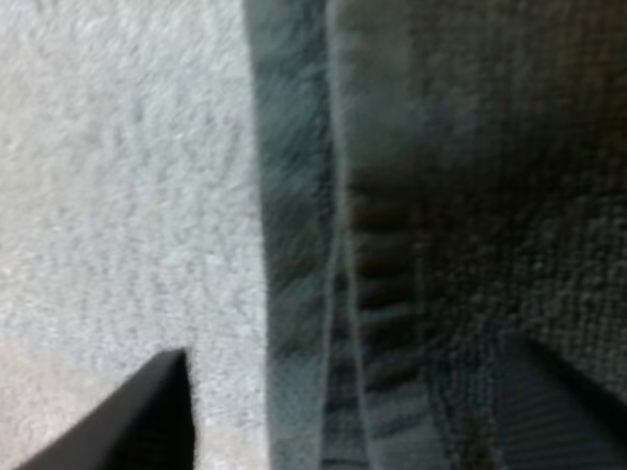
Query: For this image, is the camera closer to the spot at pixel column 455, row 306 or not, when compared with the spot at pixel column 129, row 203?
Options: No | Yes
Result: Yes
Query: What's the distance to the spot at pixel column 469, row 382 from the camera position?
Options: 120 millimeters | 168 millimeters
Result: 168 millimeters
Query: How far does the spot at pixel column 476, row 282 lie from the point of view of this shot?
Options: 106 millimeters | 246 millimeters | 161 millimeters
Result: 161 millimeters
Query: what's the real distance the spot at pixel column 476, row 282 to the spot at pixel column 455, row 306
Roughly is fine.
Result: 8 millimeters
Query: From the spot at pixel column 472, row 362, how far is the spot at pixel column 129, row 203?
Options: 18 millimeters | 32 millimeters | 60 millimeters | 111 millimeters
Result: 111 millimeters
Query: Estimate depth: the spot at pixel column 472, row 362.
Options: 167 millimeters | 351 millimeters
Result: 167 millimeters
